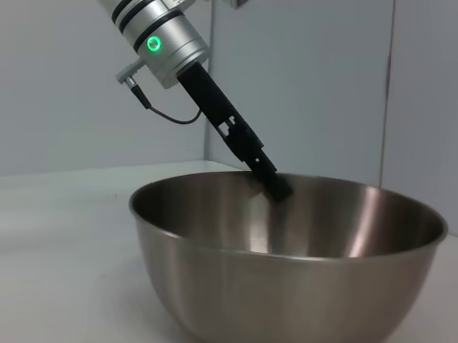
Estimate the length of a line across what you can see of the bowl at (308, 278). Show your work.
Actual size ≈ 17.9 cm
Opposite edges: (145, 259), (425, 277)
Apparent size = √((425 − 145)² + (277 − 259)²) = 281 px
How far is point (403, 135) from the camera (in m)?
0.706
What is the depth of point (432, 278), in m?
0.546
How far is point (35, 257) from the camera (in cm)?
55.9
